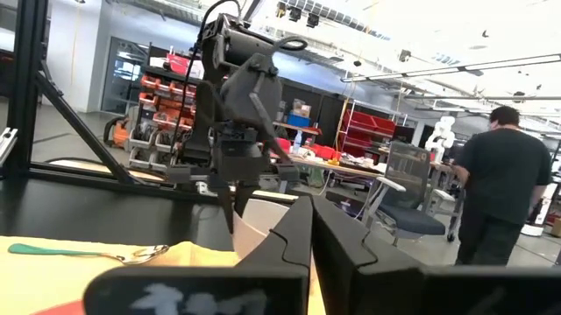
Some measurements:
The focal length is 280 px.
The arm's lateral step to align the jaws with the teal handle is 0.348 metres to the left.
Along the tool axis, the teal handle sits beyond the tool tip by 0.199 metres.
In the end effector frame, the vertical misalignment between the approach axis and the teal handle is 0.179 metres down.
